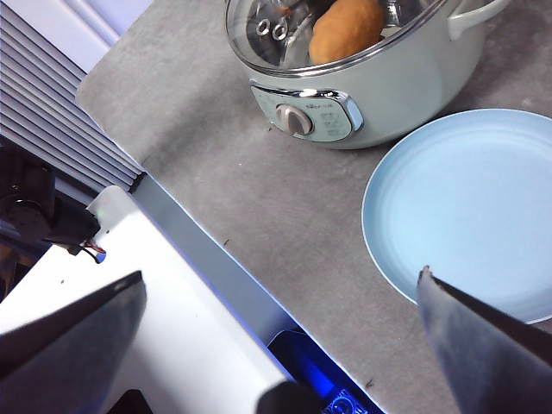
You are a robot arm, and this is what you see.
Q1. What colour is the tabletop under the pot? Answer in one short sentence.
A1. The tabletop is grey.

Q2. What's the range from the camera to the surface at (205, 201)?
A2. 0.500 m

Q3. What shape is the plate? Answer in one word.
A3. Round

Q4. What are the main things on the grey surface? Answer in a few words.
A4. A pot with food inside, and a plate.

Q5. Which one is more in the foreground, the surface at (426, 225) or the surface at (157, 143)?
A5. the surface at (426, 225)

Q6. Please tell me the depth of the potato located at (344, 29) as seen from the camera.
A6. 0.379 m

